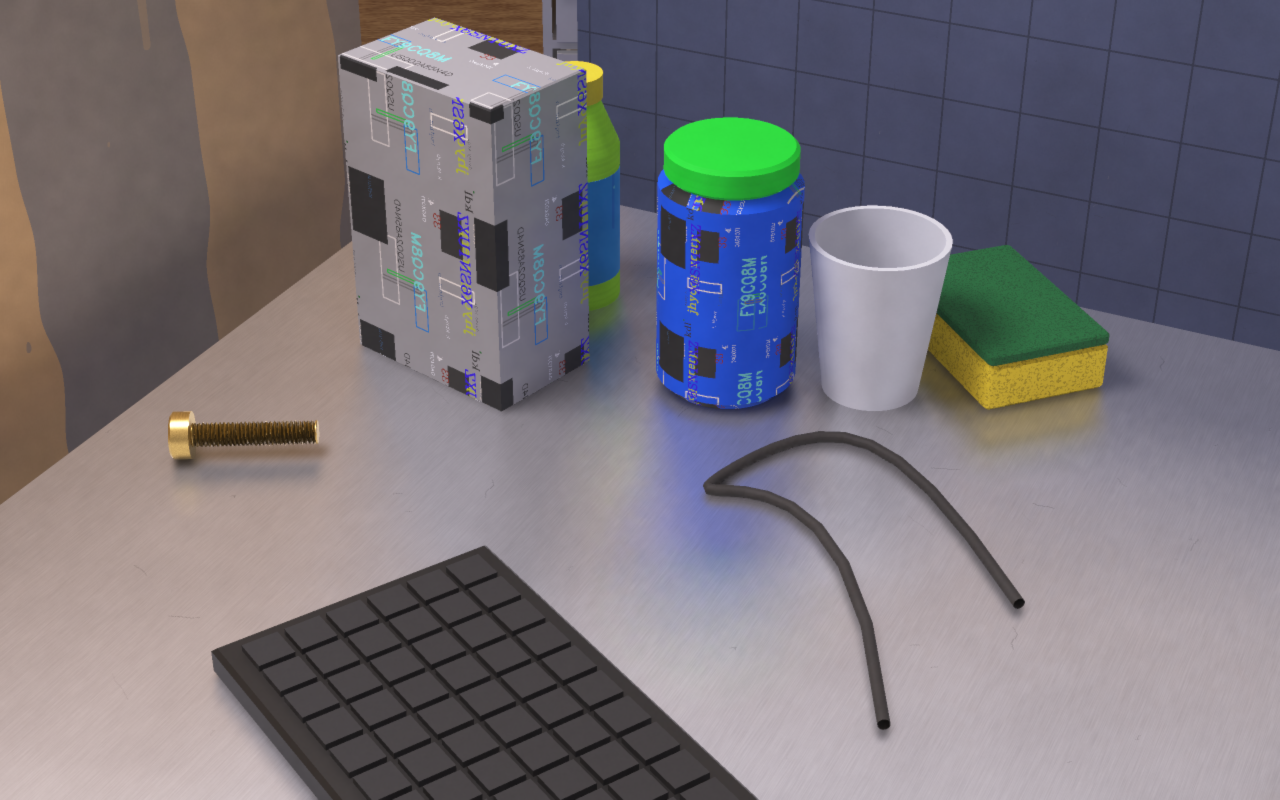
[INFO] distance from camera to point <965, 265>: 1.082 m
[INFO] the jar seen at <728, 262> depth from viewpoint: 0.969 m
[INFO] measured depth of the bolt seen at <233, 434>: 0.972 m
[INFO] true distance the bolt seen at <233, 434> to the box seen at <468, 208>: 0.154 m
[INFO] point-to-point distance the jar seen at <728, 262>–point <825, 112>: 0.400 m
